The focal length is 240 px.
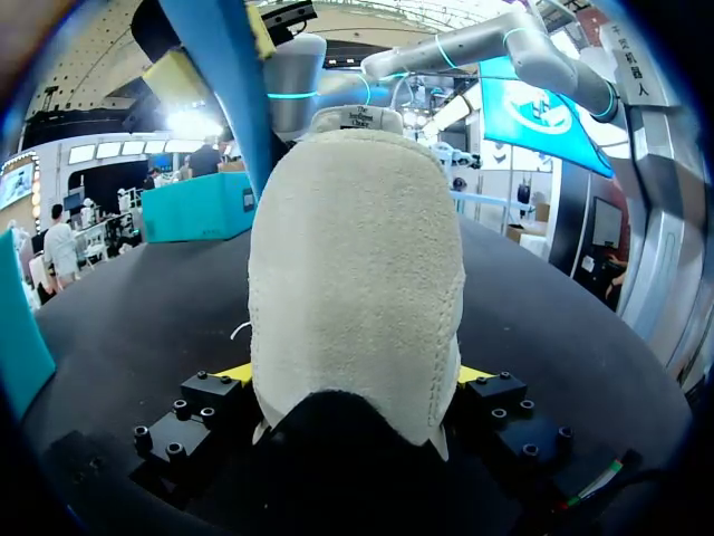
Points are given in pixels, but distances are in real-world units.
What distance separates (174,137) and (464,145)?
697.7cm

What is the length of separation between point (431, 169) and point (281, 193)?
43 millimetres

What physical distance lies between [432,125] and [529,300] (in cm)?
545.6

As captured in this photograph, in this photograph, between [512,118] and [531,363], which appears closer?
[531,363]

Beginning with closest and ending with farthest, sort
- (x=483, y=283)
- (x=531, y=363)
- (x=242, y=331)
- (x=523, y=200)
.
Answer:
1. (x=531, y=363)
2. (x=242, y=331)
3. (x=483, y=283)
4. (x=523, y=200)

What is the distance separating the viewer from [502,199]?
6.964 ft

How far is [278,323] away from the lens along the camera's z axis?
0.06m

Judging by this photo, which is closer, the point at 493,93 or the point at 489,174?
the point at 493,93

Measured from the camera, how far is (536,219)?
6.987 ft

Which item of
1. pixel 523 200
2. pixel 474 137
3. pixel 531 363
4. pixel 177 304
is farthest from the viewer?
pixel 474 137

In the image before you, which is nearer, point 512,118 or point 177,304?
point 177,304

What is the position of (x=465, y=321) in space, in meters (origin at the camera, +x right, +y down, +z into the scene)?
(0.099, 0.042, 0.192)

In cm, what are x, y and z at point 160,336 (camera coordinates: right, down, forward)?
(-17.2, 5.5, 15.0)

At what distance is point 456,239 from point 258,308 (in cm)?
6.1

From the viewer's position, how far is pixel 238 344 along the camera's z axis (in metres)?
0.16

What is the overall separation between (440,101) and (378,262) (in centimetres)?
624.9

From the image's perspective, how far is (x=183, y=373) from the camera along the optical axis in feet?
0.40

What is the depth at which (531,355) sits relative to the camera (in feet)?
0.46

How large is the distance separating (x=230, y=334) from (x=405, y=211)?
0.17m

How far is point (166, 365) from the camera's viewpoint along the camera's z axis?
0.12m

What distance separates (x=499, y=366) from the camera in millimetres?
136

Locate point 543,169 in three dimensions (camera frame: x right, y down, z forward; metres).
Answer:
(2.589, -1.432, 2.218)

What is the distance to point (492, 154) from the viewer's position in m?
3.51
